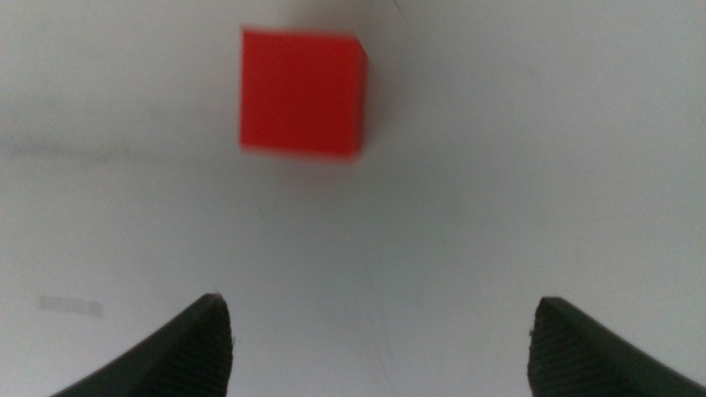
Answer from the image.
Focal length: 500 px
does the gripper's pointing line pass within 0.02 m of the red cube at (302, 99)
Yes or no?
No.
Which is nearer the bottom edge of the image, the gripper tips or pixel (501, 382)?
Pixel (501, 382).
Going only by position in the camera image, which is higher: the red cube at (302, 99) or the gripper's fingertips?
The red cube at (302, 99).
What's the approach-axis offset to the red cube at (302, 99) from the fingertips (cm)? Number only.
9.8
